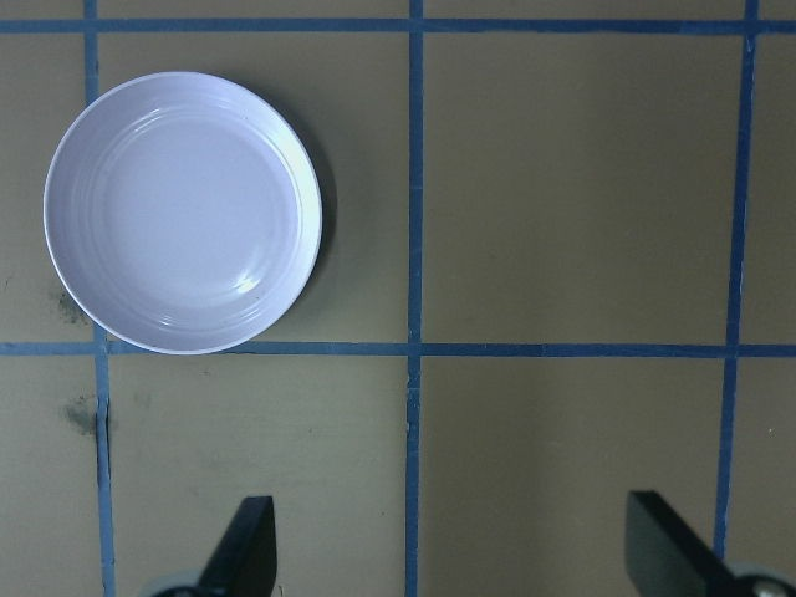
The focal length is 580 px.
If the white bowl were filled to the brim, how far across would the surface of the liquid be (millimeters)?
187

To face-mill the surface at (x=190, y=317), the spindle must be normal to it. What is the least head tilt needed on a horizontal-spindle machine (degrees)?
68

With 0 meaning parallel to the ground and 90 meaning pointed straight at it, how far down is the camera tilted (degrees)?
85

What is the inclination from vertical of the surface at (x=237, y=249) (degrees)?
90

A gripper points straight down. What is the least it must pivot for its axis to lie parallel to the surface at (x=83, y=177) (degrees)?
53

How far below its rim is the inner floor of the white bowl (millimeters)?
23

